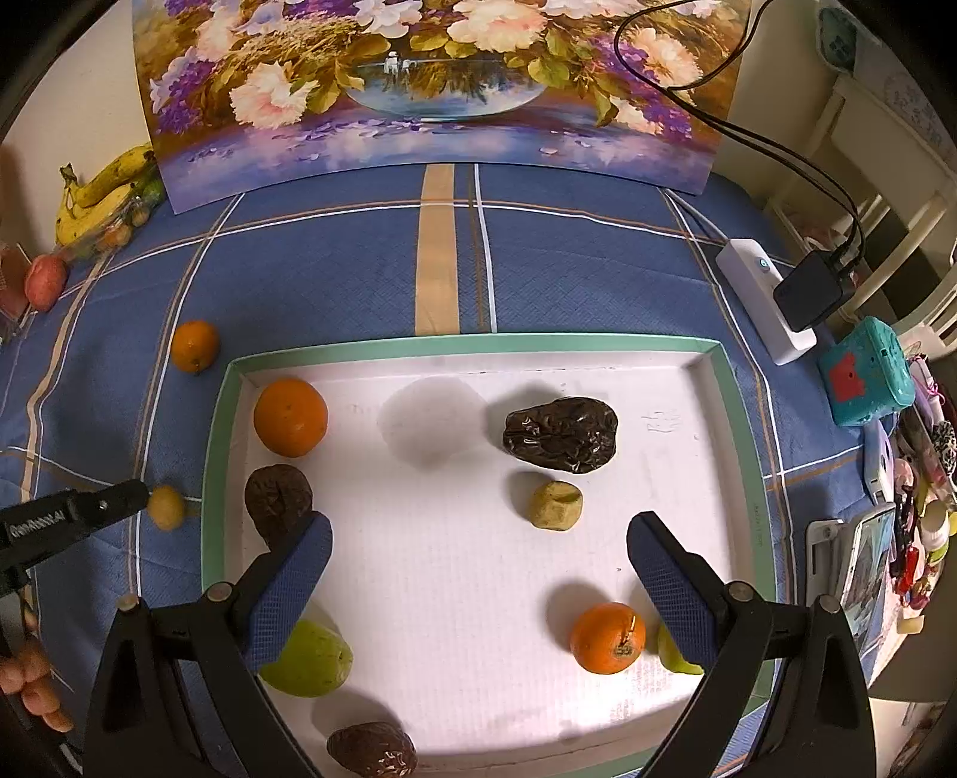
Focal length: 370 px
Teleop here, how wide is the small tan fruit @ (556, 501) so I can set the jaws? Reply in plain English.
Probably around 0.9 inches.
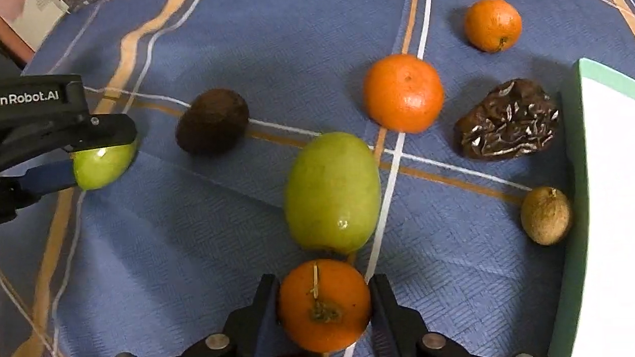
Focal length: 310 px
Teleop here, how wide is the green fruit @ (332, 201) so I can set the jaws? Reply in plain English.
Probably around 1.4 inches.
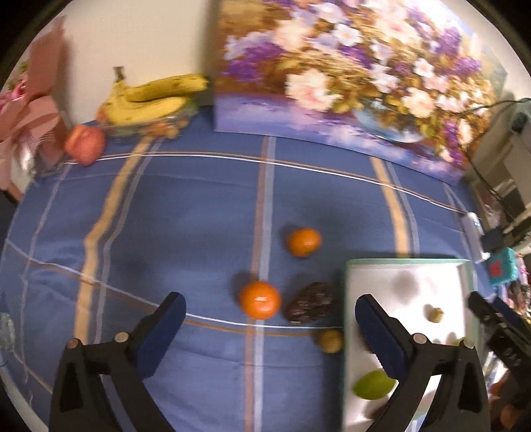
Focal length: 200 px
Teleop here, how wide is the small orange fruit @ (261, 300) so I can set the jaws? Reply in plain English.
Probably around 1.6 inches.
